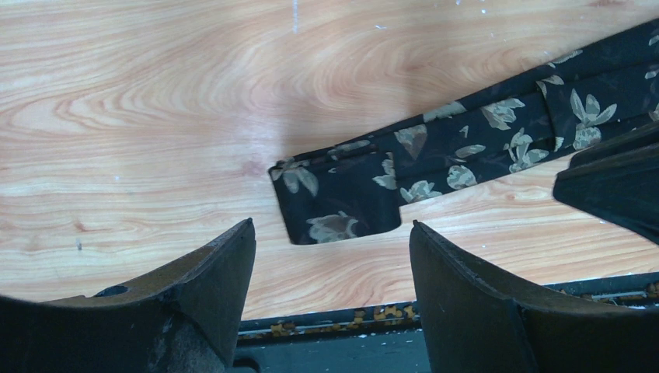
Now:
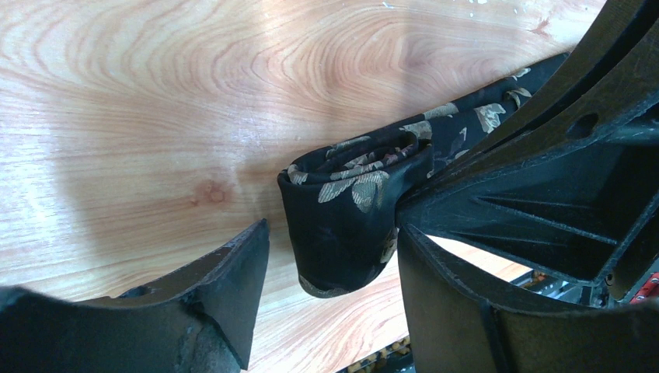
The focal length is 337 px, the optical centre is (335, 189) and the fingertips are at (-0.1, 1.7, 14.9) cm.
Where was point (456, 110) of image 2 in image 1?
[462, 109]
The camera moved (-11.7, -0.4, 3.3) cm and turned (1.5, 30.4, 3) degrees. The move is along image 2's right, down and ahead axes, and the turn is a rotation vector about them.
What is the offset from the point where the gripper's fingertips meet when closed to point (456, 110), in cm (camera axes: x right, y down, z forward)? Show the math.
Match in image 1: (462, 109)
Lens distortion: small
With the camera's turn undone = (462, 109) rotated by (-1.5, -30.4, -3) degrees = (273, 120)
Parallax in x = 273 - 456 = -183 px
Pixels from centre = 273 - 335 = -62 px
Depth = (focal length * move right - pixels from centre * move ahead) / parallax = (337 * (-11.7) - (-62) * 3.3) / (-183) = (-3942.9 - (-204.6)) / (-183) = -3738.3 / (-183) = 20.4 cm
Right of the camera = (x - centre x) * depth / focal length = (456 - 335) * 20.4 / 337 = 7.3 cm
Down from the camera = (y - centre y) * depth / focal length = (110 - 189) * 20.4 / 337 = -4.8 cm
From the fingertips = (right, down, depth) - fingertips = (7.3, -4.8, 20.4) - (-0.1, 1.7, 14.9) = (7.4, -6.5, 5.5) cm
If I closed now, would that point be between the fingertips? no
